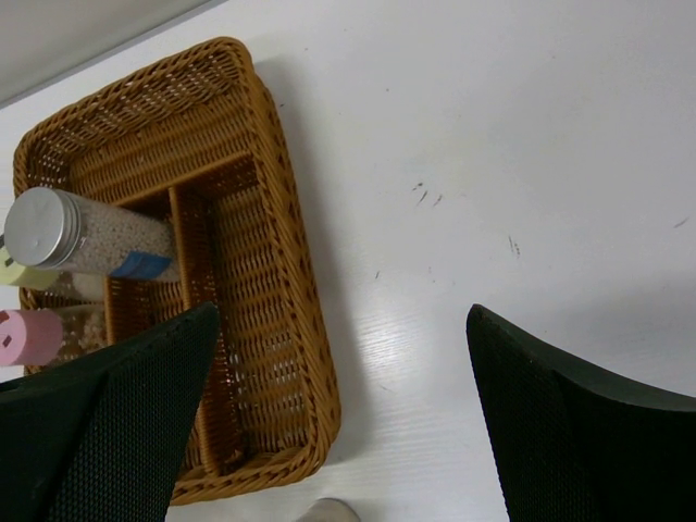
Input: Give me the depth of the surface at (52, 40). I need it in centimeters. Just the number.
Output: 52.5
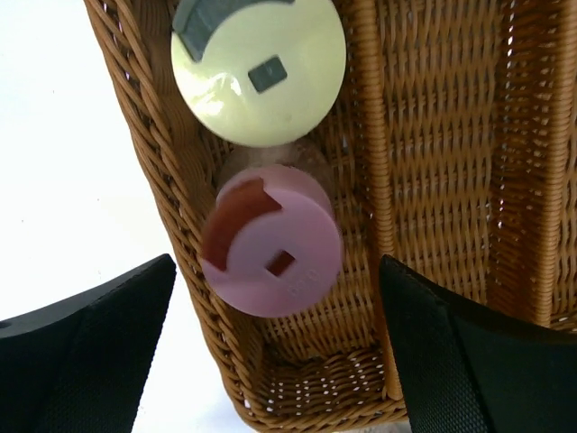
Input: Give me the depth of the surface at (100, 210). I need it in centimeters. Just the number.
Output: 23.0
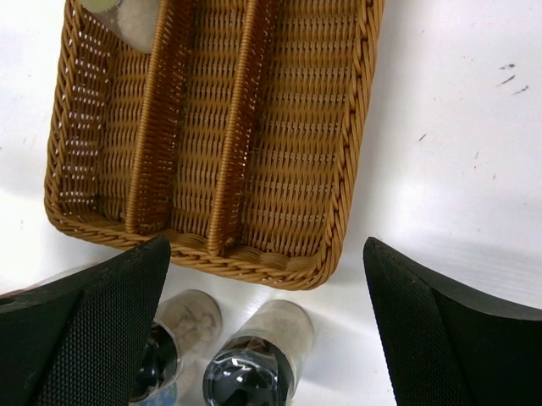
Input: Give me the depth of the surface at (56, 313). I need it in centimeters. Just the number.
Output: 7.4
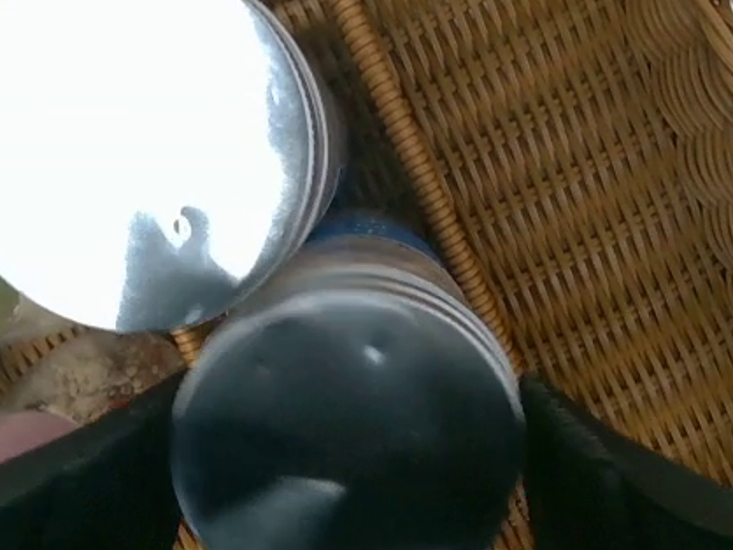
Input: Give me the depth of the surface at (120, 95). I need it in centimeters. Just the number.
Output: 10.3
